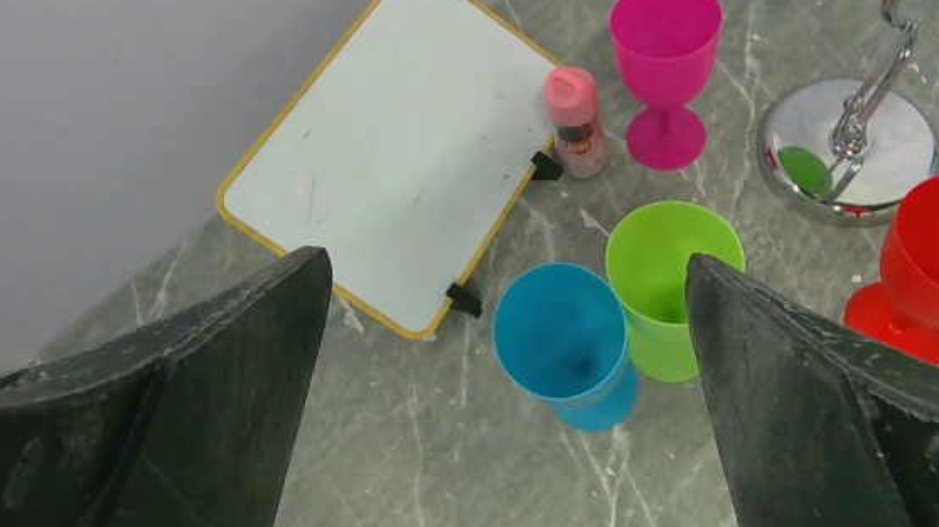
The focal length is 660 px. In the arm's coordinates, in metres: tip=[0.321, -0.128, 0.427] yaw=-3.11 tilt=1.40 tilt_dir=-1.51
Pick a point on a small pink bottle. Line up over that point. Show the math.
Small pink bottle: at (568, 86)
Going straight down, the gripper lands at: (634, 479)
Gap right in the image ≈ -0.020 m
Gap up in the image ≈ 0.273 m
Image right, in the arm's axes = (cos(yaw), sin(yaw)) = (cos(-3.11), sin(-3.11)) = (-1.000, -0.032)
Image up, in the arm's axes = (-sin(yaw), cos(yaw)) = (0.032, -1.000)
Move = gap right · image right + gap up · image up = -0.020 · (-1.000, -0.032) + 0.273 · (0.032, -1.000) = (0.029, -0.272) m
Goal = tip + move = (0.321, -0.128) + (0.029, -0.272) = (0.350, -0.400) m
Distance to move = √(0.029² + (-0.272)²) = 0.274 m
Lined up before moving (within 0.02 m)? 0.274 ≥ 0.02, so no
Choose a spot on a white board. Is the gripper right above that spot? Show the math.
White board: at (391, 167)
Going straight down, the gripper lands at: (634, 479)
Gap right in the image ≈ -0.183 m
Gap up in the image ≈ 0.244 m
Image right, in the arm's axes = (cos(yaw), sin(yaw)) = (cos(-3.11), sin(-3.11)) = (-1.000, -0.032)
Image up, in the arm's axes = (-sin(yaw), cos(yaw)) = (0.032, -1.000)
Move = gap right · image right + gap up · image up = -0.183 · (-1.000, -0.032) + 0.244 · (0.032, -1.000) = (0.191, -0.238) m
Goal = tip + move = (0.321, -0.128) + (0.191, -0.238) = (0.512, -0.366) m
Distance to move = √(0.191² + (-0.238)²) = 0.305 m
Lined up (within 0.02 m)? 0.305 ≥ 0.02, so no
